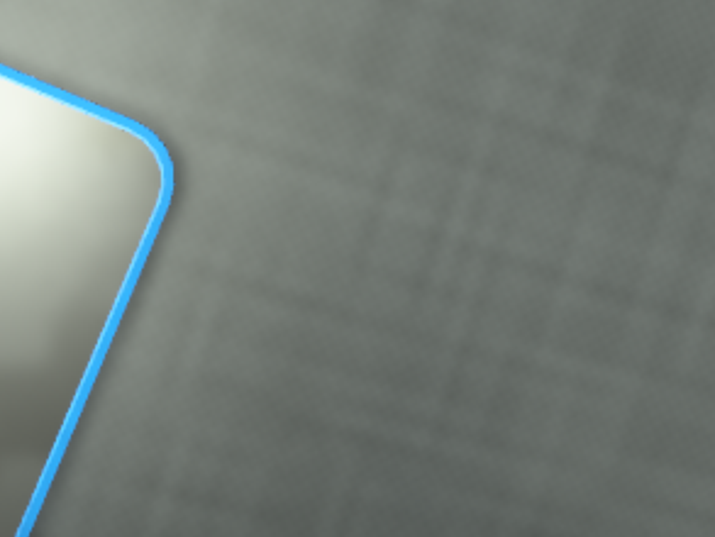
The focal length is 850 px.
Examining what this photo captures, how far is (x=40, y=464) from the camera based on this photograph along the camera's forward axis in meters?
0.14

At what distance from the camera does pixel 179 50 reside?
0.456ft

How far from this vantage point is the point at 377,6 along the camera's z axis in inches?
5.71

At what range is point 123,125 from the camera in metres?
0.13

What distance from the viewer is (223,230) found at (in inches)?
5.76
